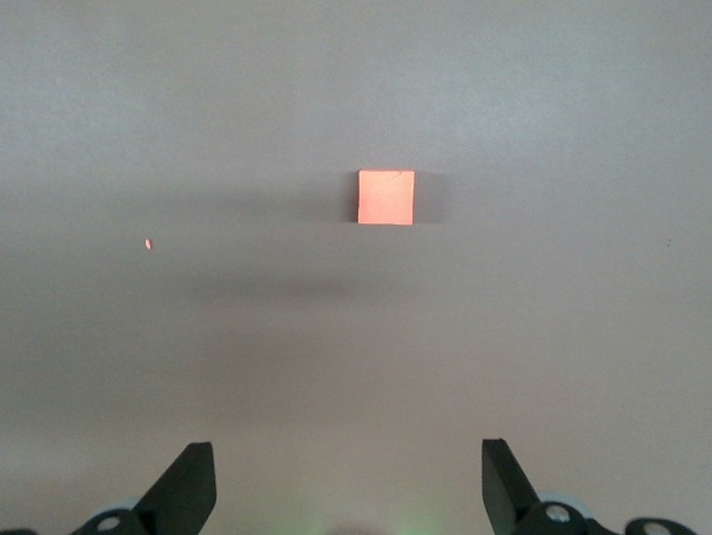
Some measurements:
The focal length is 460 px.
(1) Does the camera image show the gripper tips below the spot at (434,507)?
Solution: no
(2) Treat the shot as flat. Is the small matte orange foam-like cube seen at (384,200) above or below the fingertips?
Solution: above
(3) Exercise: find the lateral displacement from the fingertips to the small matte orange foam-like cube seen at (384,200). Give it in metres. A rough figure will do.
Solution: right by 0.02 metres
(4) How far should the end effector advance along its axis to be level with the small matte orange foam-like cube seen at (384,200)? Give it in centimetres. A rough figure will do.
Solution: about 36 centimetres
